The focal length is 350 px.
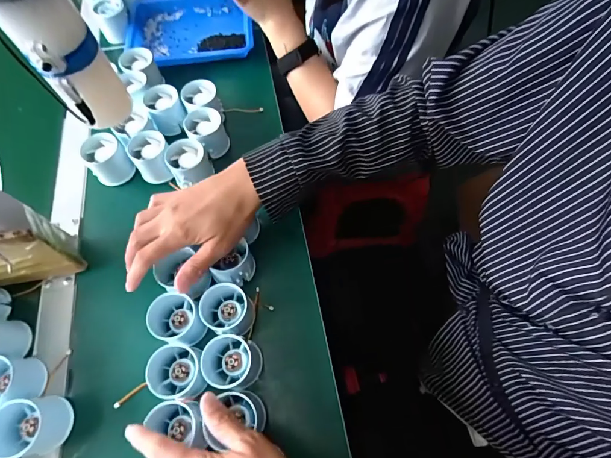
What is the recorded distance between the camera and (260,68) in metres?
0.61

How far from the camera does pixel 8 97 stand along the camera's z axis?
1.909 ft

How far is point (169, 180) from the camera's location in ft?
1.66

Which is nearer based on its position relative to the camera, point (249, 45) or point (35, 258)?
point (35, 258)

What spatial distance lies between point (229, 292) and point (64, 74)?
0.27 m

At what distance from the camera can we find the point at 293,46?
510 mm

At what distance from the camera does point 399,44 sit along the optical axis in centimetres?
42.6

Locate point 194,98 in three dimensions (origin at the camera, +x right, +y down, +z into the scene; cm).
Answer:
(-16.9, -19.8, 53.2)

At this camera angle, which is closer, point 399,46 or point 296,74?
point 399,46

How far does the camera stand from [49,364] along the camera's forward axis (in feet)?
1.32

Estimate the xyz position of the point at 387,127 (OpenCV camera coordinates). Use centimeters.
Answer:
(9.2, -11.4, 39.4)

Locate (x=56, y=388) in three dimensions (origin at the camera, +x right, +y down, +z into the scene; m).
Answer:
(-0.279, 0.180, 0.393)

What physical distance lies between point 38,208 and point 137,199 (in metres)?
0.33

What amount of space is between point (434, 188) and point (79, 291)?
897 millimetres

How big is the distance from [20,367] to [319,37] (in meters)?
0.60

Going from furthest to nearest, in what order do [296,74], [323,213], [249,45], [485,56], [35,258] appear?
1. [323,213]
2. [249,45]
3. [296,74]
4. [35,258]
5. [485,56]

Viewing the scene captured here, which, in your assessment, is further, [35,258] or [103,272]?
[103,272]

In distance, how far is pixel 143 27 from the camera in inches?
26.15

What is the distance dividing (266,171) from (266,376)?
22.9 centimetres

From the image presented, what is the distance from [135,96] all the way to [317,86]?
0.883ft

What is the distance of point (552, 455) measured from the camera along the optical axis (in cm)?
41.5

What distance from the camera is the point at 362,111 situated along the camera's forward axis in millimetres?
397

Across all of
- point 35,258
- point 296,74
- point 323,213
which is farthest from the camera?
point 323,213
